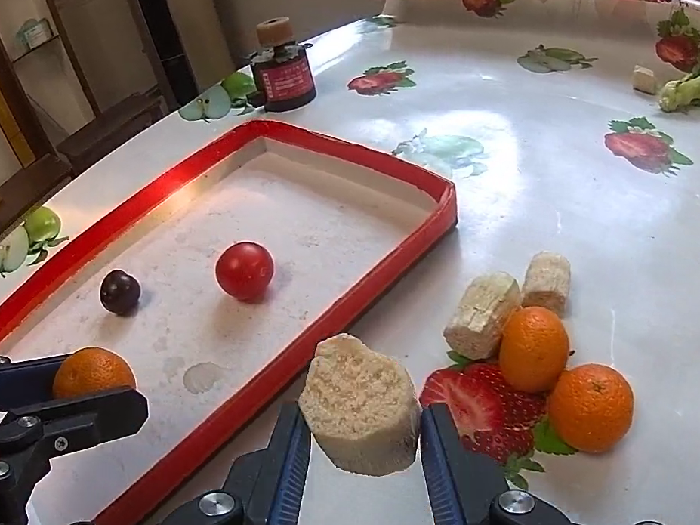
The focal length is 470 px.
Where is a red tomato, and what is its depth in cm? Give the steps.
Pixel: (242, 268)
Endpoints: (231, 295), (257, 244)
Size in the image = sqrt((257 - 231)^2 + (295 - 244)^2) = 57 px
True size: about 3.1 cm
Distance = focal length * true size / size in the image = 470 * 3.1 / 57 = 25.6 cm
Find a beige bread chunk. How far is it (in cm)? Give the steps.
Pixel: (490, 298)
Endpoints: (461, 355), (505, 272)
Size in the image = sqrt((505 - 461)^2 + (355 - 272)^2) = 94 px
True size: about 4.3 cm
Distance = focal length * true size / size in the image = 470 * 4.3 / 94 = 21.5 cm
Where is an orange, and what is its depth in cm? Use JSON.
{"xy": [531, 360], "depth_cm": 17.9}
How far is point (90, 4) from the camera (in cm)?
152.8
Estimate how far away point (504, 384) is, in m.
0.201
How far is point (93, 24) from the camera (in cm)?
157.9
